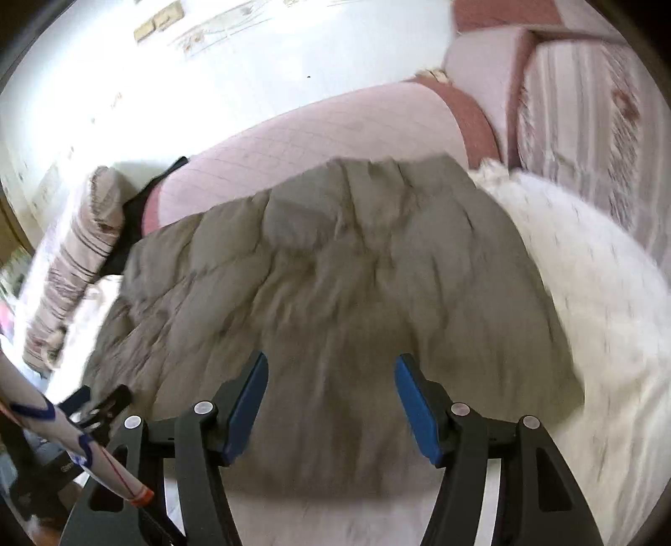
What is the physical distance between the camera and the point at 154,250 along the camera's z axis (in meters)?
0.276

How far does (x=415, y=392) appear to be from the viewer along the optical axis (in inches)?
3.28

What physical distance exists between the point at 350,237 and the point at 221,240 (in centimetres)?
13.4

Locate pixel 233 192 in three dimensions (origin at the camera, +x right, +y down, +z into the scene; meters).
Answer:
(-0.181, -0.179, 0.429)

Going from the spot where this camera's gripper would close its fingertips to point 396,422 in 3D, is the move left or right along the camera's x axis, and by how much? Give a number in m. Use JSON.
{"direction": "right", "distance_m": 0.030}

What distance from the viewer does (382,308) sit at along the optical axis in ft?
0.552

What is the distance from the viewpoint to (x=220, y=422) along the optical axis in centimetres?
6.5

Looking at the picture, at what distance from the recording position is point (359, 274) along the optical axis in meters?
0.190

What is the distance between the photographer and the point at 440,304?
0.162 meters

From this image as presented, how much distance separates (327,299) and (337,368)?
0.184 feet

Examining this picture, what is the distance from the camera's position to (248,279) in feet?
0.724

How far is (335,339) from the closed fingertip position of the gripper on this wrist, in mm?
30

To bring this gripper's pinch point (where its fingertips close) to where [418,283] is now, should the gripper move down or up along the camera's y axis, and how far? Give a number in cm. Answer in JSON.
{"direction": "up", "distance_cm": 4.1}

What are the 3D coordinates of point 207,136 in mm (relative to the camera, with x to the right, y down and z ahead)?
(-353, -436, 579)

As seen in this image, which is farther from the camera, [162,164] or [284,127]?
[162,164]

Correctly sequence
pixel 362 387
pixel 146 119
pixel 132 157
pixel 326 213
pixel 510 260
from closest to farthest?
pixel 362 387
pixel 510 260
pixel 326 213
pixel 146 119
pixel 132 157

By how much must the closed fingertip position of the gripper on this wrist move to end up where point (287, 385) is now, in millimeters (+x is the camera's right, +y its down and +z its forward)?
(-26, 18, 9)

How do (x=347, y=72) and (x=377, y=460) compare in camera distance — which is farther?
(x=347, y=72)

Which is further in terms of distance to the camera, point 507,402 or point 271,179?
point 271,179

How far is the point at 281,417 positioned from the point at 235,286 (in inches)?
5.23

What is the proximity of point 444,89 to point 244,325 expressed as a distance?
23.61 inches

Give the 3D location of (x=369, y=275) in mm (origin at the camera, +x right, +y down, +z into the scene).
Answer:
(28, -10, 187)

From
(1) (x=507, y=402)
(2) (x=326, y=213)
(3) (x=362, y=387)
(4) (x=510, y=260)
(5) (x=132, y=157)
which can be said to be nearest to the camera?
(1) (x=507, y=402)

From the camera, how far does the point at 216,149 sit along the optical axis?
0.467 meters

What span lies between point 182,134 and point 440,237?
75.8 centimetres

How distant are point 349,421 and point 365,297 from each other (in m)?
0.085

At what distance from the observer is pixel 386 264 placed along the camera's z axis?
0.192 metres
